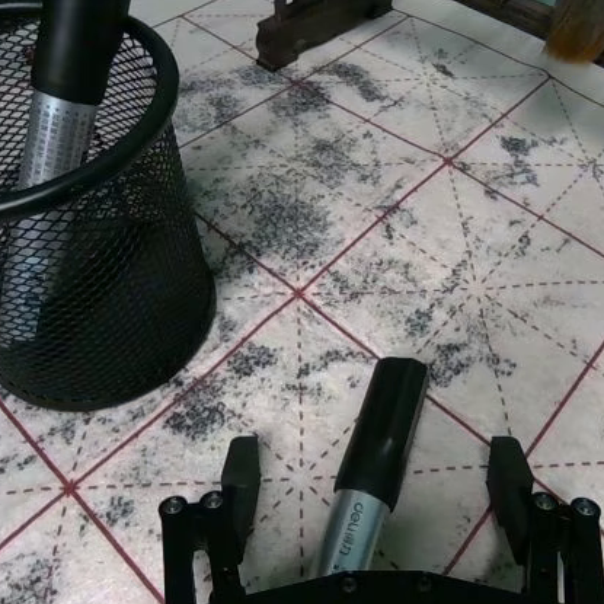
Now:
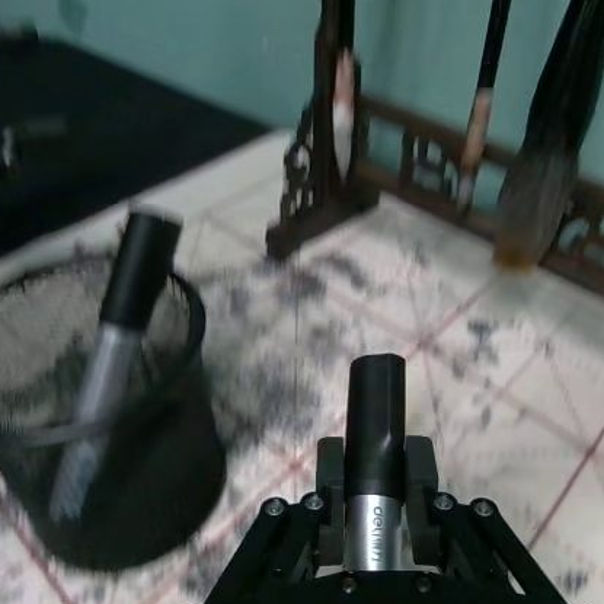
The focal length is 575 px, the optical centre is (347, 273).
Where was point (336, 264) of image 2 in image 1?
[342, 75]
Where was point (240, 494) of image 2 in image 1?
[234, 323]
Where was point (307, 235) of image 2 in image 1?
[307, 38]
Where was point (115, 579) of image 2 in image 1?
[86, 416]
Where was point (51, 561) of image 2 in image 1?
[8, 398]
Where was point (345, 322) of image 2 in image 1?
[354, 136]
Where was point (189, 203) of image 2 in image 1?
[161, 3]
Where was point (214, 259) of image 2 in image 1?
[194, 66]
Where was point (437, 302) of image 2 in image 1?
[464, 115]
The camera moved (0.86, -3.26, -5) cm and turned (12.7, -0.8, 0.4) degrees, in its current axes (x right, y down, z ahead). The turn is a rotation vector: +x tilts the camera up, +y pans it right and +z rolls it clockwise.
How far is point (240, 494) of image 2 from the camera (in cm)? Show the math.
Match in image 1: (234, 323)
Lens distortion: small
Corrected for the turn = (234, 323) rotated by (-12.7, 0.8, -0.4) degrees = (238, 457)
Disparity in y = 457 - 494 = -37 px
Pixels from centre = 457 - 273 = 184 px
Depth = (focal length * move down - pixels from centre * move ahead) / disparity = (575 * (-3.26) - 184 * (-5)) / (-37) = (-1874.5 - (-920)) / (-37) = -954.5 / (-37) = 25.8 cm
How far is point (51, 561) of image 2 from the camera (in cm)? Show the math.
Match in image 1: (8, 398)
Lens distortion: small
Corrected for the turn = (8, 398) rotated by (-12.7, 0.8, -0.4) degrees = (-6, 542)
Disparity in x = -6 - 51 = -57 px
Pixels from centre = -6 - 347 = -353 px
Depth = (focal length * move right - pixels from centre * move ahead) / disparity = (575 * 0.86 - (-353) * (-5)) / (-57) = (494.5 - 1765) / (-57) = -1270.5 / (-57) = 22.3 cm
